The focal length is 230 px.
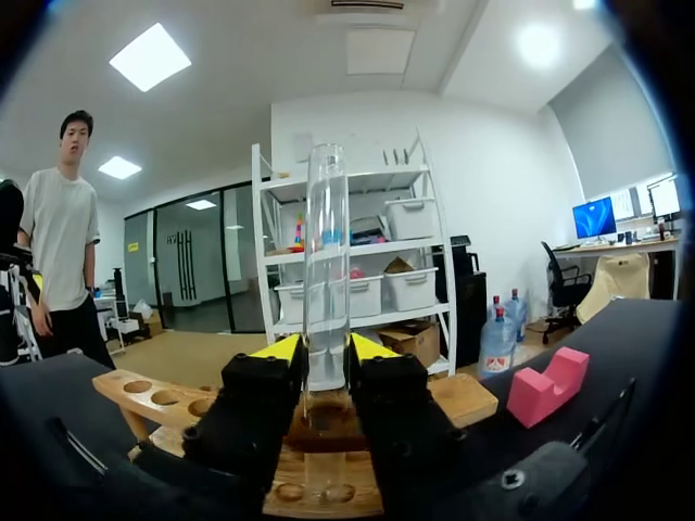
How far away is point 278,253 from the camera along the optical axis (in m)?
1.35

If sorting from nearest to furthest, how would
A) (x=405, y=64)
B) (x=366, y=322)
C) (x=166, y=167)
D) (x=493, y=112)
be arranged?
1. (x=366, y=322)
2. (x=405, y=64)
3. (x=493, y=112)
4. (x=166, y=167)

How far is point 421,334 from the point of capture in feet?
4.08

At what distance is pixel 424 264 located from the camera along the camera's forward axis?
1738mm

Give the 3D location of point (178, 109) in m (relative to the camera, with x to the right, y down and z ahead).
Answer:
(-1.668, -1.561, 1.698)

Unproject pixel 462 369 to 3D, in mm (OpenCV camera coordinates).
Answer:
(957, 865, 1340)

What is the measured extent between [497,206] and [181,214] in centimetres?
449.4

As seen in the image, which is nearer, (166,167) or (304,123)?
(304,123)

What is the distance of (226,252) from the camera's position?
3.23 meters

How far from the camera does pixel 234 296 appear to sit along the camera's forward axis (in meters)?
3.20

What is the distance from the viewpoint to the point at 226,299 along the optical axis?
3.18m

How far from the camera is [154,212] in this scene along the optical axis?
343.0 cm

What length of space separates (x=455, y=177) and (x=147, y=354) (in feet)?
12.87

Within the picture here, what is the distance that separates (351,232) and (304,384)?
1.38m

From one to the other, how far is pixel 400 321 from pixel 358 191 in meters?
1.03

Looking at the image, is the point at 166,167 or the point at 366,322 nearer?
the point at 366,322

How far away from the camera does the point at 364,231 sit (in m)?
1.47

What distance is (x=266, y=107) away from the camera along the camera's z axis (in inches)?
80.30

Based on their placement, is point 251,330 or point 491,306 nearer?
point 491,306

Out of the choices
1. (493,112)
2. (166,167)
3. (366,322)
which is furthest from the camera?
(166,167)

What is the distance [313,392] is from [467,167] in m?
2.21

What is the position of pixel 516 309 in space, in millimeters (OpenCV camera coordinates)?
(1514, 472, 1399)

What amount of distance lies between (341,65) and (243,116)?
1255 millimetres
